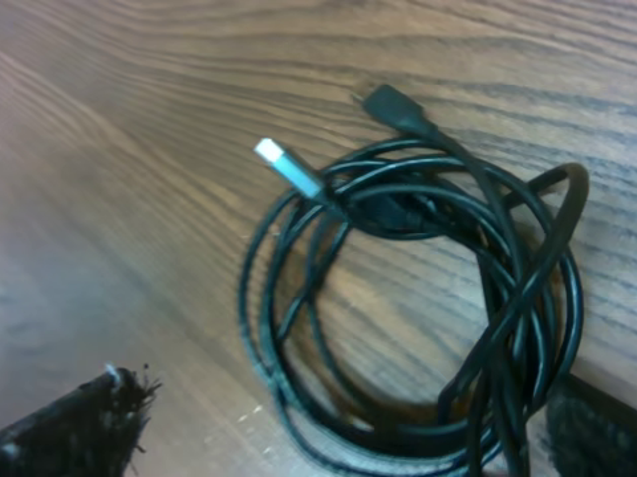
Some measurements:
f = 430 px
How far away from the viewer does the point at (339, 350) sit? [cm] It's 19.8 cm away.
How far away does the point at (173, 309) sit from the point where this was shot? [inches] It's about 10.0 in away.
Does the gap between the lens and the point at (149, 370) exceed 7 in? yes
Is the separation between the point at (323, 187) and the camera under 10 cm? no
